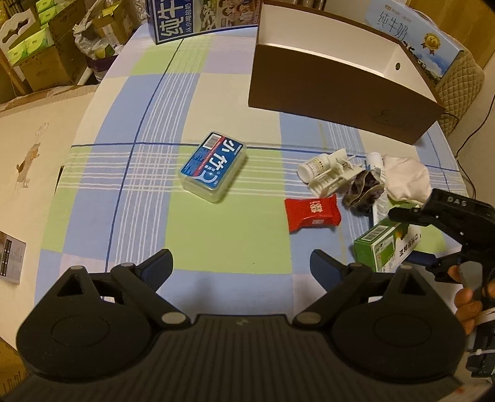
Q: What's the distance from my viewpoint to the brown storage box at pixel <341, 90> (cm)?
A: 29.5 centimetres
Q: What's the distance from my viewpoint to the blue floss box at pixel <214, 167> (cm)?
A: 27.2 centimetres
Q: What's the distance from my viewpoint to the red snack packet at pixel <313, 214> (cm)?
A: 26.1 centimetres
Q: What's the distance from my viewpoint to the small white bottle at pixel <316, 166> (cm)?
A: 29.2 centimetres
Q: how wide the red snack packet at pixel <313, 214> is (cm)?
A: 3.6 centimetres
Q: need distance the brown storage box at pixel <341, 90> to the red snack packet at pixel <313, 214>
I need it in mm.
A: 193 millimetres
